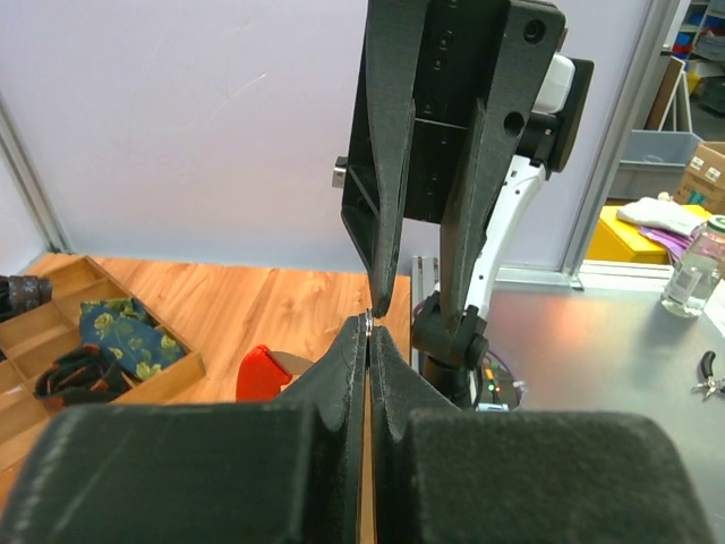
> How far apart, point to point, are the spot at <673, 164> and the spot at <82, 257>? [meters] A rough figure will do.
2.13
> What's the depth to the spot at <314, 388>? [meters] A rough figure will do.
0.09
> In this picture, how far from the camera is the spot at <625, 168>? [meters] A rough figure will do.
1.85
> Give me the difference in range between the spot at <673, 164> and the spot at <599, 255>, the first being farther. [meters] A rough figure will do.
0.61
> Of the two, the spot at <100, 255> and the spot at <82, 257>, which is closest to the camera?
spot at <82, 257>
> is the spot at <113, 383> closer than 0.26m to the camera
No
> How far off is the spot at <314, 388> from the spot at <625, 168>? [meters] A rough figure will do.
2.13
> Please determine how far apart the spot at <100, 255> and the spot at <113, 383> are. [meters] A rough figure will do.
0.49
